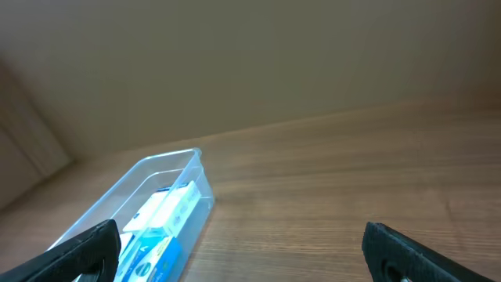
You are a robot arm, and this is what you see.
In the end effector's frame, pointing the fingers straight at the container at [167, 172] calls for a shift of 144 millimetres to the left and 168 millimetres down.
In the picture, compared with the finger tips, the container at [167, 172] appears higher.
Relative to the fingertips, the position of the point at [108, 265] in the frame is lower.
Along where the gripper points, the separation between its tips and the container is 313 millimetres.
